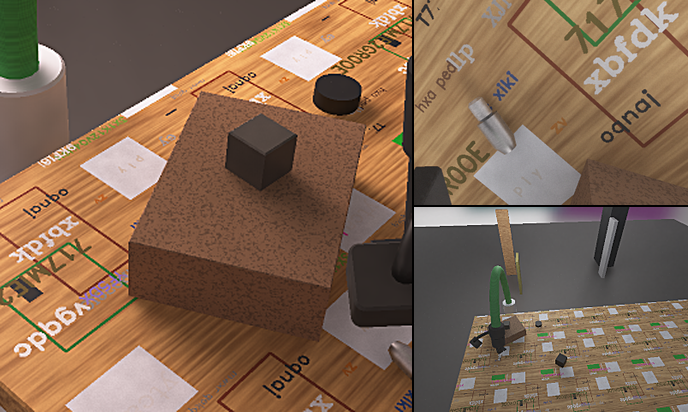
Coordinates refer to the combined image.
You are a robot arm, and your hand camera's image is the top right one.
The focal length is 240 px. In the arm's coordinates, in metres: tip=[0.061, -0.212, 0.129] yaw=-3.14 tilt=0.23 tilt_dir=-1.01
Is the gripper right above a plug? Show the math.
Plug: pixel (492, 126)
Going straight down, the gripper lands at: (479, 125)
Error right in the picture: about 0.015 m
Error up in the picture: about 0.006 m
Picture right, in the arm's axes = (cos(yaw), sin(yaw)) = (cos(-3.14), sin(-3.14)) = (-1.000, -0.002)
Picture up, in the arm's axes = (-sin(yaw), cos(yaw)) = (0.002, -1.000)
Move = error right * picture right + error up * picture up = 0.015 * (-1.000, -0.002) + 0.006 * (0.002, -1.000) = (-0.015, -0.006) m
New position = tip + move = (0.061, -0.212) + (-0.015, -0.006) = (0.046, -0.218) m
Distance to move = sqrt((-0.015)^2 + (-0.006)^2) = 0.016 m
Lined up (within 0.02 m)? 0.016 < 0.02, so yes
